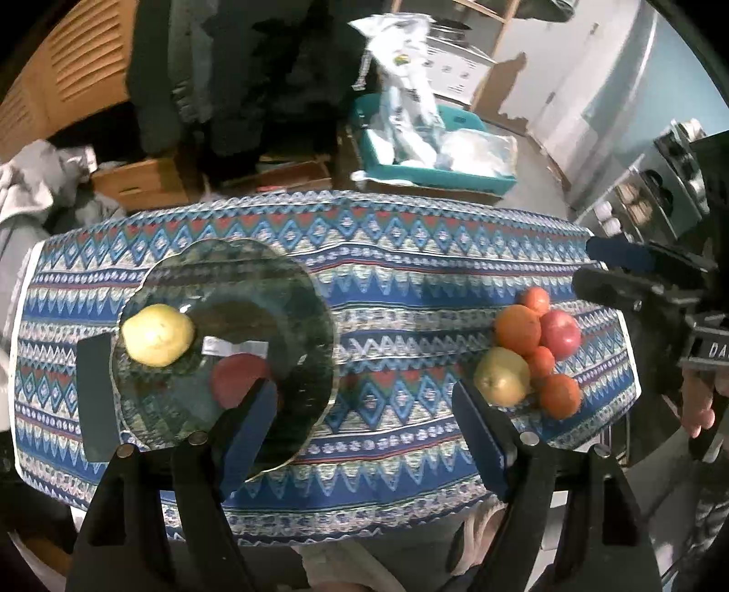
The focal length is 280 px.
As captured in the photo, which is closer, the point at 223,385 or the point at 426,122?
the point at 223,385

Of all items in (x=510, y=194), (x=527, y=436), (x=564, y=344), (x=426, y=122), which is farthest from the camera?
(x=510, y=194)

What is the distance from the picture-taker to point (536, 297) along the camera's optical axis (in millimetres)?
345

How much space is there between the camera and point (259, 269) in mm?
281

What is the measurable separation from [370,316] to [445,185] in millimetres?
362

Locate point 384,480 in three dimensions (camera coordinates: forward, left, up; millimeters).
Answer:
(226, -20, -163)

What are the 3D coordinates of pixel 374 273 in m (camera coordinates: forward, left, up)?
(0.317, -0.014, 0.038)

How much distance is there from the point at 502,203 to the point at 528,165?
22.41 inches

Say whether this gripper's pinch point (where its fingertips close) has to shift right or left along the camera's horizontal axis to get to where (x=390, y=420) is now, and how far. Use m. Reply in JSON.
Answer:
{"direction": "right", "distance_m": 0.027}

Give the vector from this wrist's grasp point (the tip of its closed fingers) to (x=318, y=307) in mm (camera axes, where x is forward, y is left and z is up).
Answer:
(127, 41, 35)

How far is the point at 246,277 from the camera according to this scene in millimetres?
287

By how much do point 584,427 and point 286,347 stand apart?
17.04 inches

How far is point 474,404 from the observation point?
9.2 centimetres

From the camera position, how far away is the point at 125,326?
20.3cm

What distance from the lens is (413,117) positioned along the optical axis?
451 mm

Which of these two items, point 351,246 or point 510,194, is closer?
point 351,246

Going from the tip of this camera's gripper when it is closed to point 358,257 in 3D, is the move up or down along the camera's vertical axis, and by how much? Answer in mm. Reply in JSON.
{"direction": "up", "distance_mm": 91}

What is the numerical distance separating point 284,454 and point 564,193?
1844mm

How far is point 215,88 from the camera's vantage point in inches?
12.01

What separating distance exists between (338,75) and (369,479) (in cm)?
62.4

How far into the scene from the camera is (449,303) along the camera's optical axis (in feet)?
1.138

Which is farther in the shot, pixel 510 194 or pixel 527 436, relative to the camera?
pixel 510 194

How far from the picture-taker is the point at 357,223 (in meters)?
0.335

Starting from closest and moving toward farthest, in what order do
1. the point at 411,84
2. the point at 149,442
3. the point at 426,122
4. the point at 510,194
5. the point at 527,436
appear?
the point at 527,436 → the point at 149,442 → the point at 411,84 → the point at 426,122 → the point at 510,194

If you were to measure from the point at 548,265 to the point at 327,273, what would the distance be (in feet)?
1.310

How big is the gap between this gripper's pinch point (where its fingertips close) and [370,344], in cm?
15.0

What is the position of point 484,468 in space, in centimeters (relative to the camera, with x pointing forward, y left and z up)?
(7.4, -4.0, -5.3)
